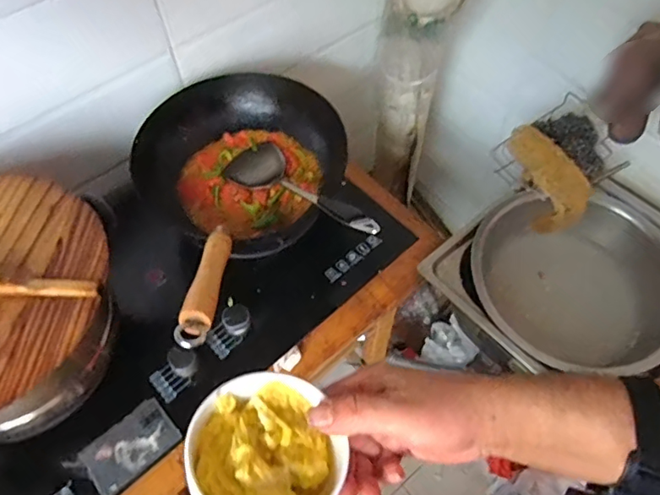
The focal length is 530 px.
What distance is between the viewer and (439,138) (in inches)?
54.62

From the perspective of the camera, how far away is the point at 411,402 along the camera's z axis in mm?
342

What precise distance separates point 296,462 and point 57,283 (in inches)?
14.63

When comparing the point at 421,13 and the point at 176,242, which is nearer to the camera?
the point at 176,242

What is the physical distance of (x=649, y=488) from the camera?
331mm

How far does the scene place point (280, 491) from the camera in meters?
0.336

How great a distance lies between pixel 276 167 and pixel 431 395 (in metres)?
0.573

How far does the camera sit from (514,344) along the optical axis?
839 millimetres

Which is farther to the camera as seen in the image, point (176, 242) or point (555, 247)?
point (555, 247)

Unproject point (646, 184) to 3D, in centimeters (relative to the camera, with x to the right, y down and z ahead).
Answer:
(58.0, -11.5, 96.4)

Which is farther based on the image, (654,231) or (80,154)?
(654,231)

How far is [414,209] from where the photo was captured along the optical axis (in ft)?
5.437

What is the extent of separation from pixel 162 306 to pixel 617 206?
831mm

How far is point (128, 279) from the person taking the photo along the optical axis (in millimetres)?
789

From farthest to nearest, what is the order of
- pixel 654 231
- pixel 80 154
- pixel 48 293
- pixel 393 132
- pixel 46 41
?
1. pixel 393 132
2. pixel 654 231
3. pixel 80 154
4. pixel 46 41
5. pixel 48 293

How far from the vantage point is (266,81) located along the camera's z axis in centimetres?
86.8

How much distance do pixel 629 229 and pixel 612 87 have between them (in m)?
0.356

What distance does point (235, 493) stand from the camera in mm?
329

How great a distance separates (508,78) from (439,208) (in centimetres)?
57.2

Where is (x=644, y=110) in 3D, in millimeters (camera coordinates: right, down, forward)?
(422, -185, 707)

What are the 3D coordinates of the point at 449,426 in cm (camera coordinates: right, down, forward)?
(7.7, 11.6, 34.1)

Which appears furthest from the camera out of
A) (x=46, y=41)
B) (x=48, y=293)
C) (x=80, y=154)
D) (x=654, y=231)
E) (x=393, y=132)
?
(x=393, y=132)

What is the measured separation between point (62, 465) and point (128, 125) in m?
0.547
